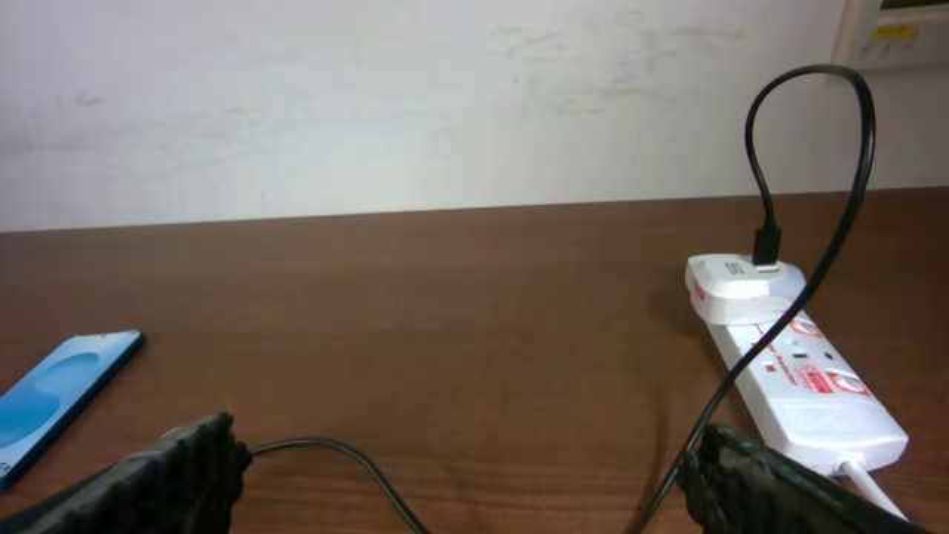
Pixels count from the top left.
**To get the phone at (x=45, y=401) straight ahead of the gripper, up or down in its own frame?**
down

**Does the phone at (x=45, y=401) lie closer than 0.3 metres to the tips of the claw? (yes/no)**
no

